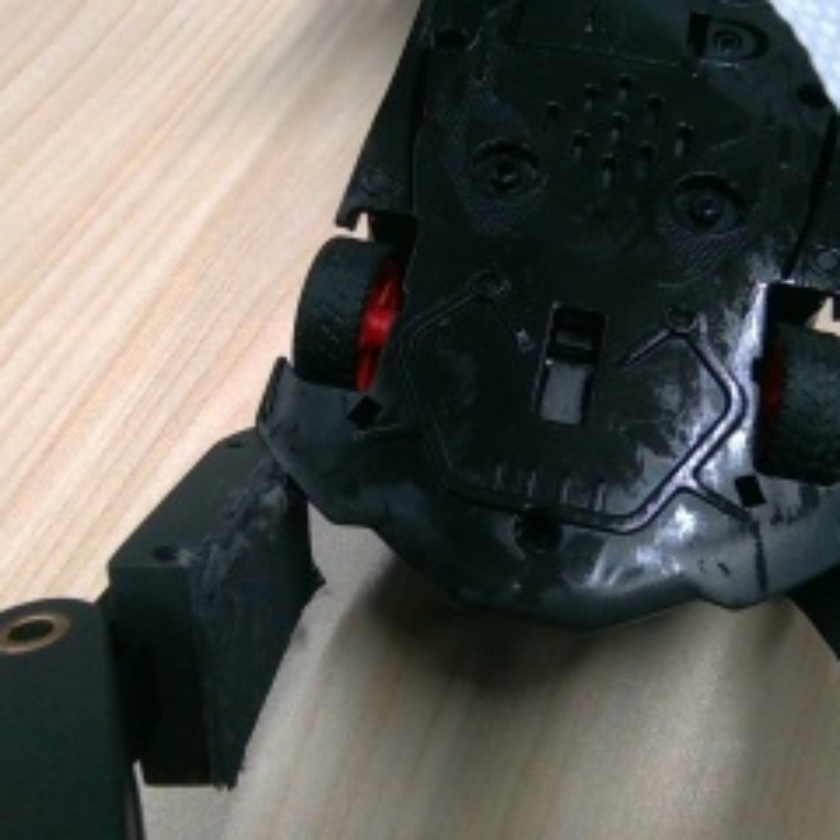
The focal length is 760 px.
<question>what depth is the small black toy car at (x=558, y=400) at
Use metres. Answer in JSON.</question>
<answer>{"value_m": 0.081}</answer>
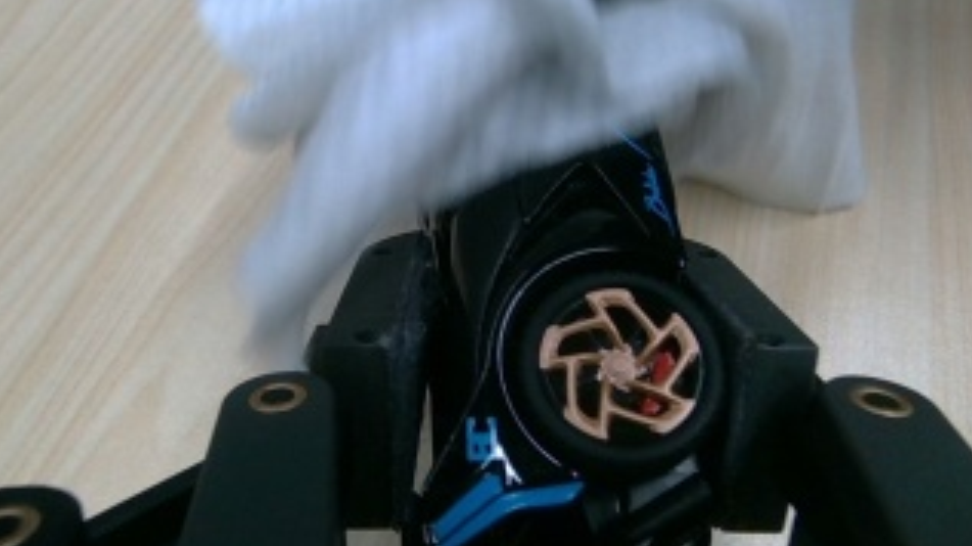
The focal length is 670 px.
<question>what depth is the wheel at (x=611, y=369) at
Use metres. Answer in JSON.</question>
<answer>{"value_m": 0.074}</answer>
